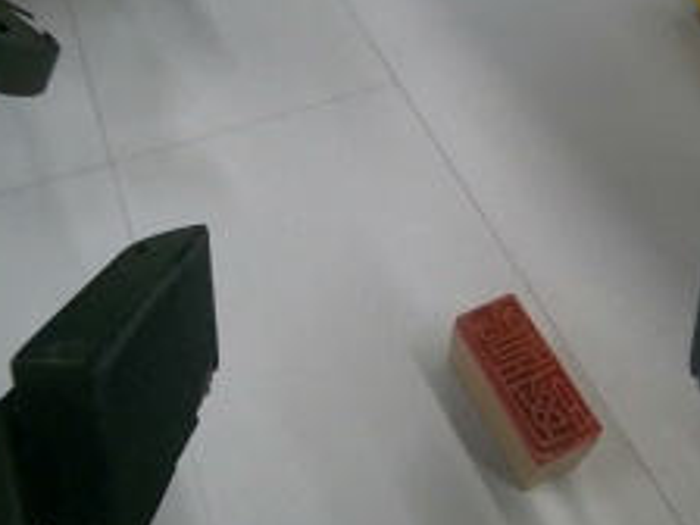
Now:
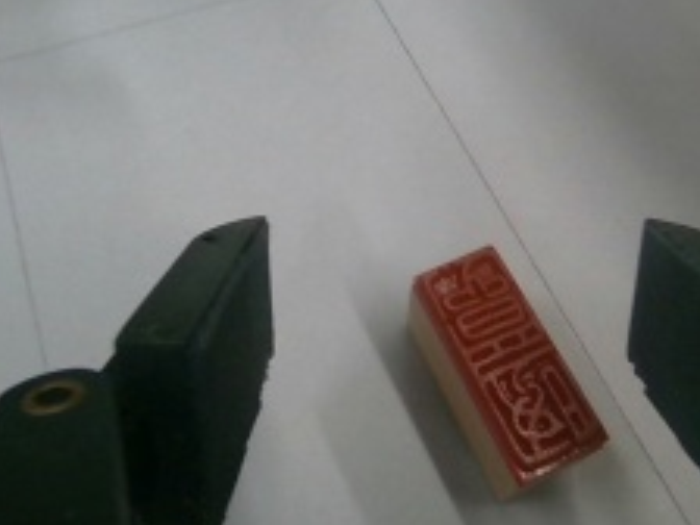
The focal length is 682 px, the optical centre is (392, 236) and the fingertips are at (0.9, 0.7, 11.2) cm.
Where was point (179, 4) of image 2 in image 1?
[261, 113]
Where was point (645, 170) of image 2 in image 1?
[630, 238]
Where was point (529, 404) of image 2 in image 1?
[543, 405]
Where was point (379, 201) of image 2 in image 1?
[422, 262]
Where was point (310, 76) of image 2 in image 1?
[364, 168]
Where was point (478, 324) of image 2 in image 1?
[504, 349]
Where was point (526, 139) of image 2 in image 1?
[535, 213]
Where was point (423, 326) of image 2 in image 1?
[462, 353]
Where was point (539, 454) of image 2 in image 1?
[551, 440]
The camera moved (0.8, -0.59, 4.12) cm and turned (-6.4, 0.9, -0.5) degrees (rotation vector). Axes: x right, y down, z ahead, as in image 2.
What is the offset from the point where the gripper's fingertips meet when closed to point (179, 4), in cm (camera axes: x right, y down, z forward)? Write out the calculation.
In image 1: (261, 113)
Lens distortion: small
Corrected for the turn = (261, 113) rotated by (6.4, -0.9, 0.5) degrees = (248, 31)
Parallax in x = 248 - 179 = 69 px
Pixels from centre = 248 - 392 = -144 px
Depth = (focal length × move right - pixels from centre × move ahead) / parallax = (682 × 0.8 - (-144) × 4.12) / 69 = (545.6 - (-593.28)) / 69 = 1138.88 / 69 = 16.5 cm
Right of the camera = (x - centre x) × depth / focal length = (179 - 392) × 16.5 / 682 = -5.2 cm
Down from the camera = (y - centre y) × depth / focal length = (4 - 236) × 16.5 / 682 = -5.6 cm
Offset = (right, down, depth) - fingertips = (-5.2, -5.6, 16.5) - (0.9, 0.7, 11.2) = (-6.1, -6.3, 5.3) cm
Between the fingers? no
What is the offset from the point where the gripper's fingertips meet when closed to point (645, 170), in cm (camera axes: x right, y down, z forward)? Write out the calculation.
In image 1: (630, 238)
Lens distortion: small
Corrected for the turn = (630, 238) rotated by (6.4, -0.9, 0.5) degrees = (620, 164)
Parallax in x = 620 - 645 = -25 px
Pixels from centre = 620 - 392 = 228 px
Depth = (focal length × move right - pixels from centre × move ahead) / parallax = (682 × 0.8 - 228 × 4.12) / (-25) = (545.6 - 939.36) / (-25) = -393.76 / (-25) = 15.8 cm
Right of the camera = (x - centre x) × depth / focal length = (645 - 392) × 15.8 / 682 = 5.9 cm
Down from the camera = (y - centre y) × depth / focal length = (170 - 236) × 15.8 / 682 = -1.5 cm
Offset = (right, down, depth) - fingertips = (5.9, -1.5, 15.8) - (0.9, 0.7, 11.2) = (5.0, -2.2, 4.6) cm
Between the fingers? no
